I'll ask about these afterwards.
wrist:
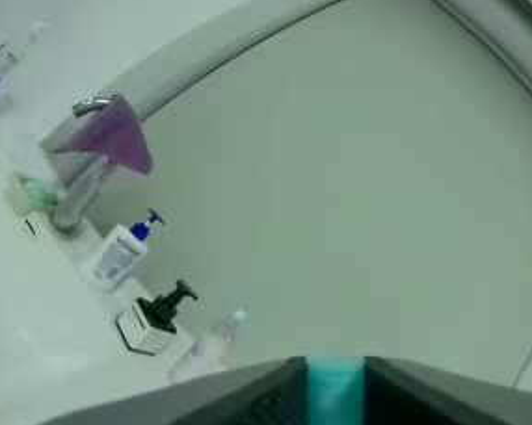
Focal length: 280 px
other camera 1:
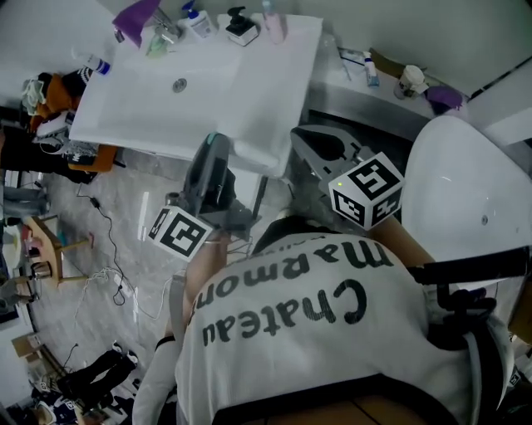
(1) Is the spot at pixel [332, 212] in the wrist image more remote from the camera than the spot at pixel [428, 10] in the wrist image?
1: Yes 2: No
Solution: 2
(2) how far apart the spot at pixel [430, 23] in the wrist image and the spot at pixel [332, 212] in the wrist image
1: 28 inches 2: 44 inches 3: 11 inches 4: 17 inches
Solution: 2
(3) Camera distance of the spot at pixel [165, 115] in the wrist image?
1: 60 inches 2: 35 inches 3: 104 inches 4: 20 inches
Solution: 2
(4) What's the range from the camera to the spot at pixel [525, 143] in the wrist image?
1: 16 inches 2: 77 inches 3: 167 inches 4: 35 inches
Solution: 4
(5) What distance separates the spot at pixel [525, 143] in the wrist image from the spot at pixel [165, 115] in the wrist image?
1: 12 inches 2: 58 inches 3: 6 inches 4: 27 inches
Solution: 2
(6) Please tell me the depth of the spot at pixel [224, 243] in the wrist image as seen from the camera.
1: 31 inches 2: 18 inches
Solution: 1
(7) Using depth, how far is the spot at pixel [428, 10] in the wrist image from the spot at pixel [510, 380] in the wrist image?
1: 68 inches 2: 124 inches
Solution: 1
